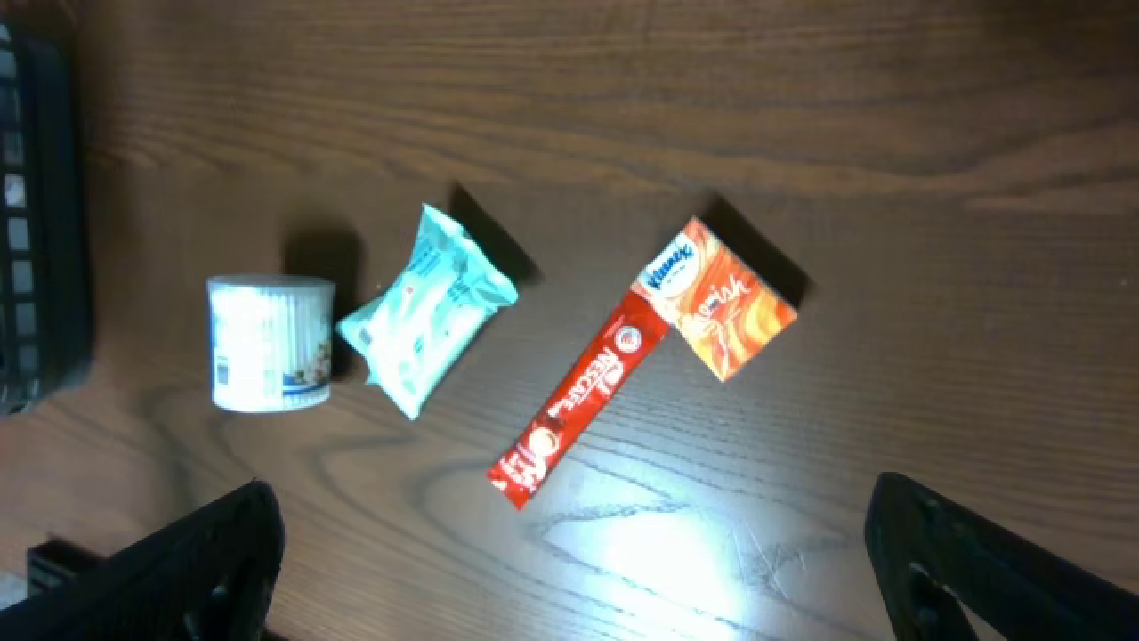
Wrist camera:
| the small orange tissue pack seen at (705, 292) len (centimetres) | 6.9 |
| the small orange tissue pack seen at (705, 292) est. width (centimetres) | 4.7 |
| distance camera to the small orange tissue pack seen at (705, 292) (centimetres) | 29.4 |
